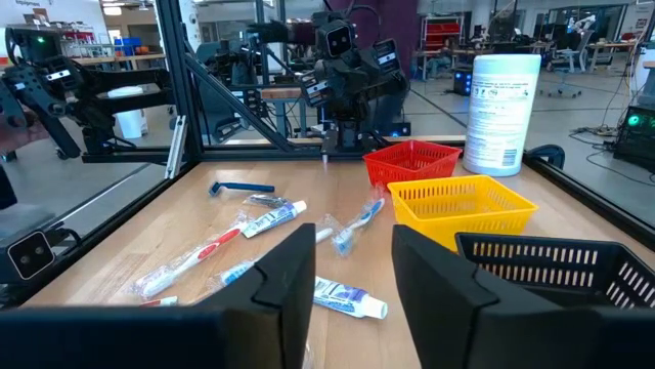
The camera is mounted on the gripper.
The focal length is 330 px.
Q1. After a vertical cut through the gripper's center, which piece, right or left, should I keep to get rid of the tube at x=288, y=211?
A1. Right.

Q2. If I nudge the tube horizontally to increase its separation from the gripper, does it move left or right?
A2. Left.

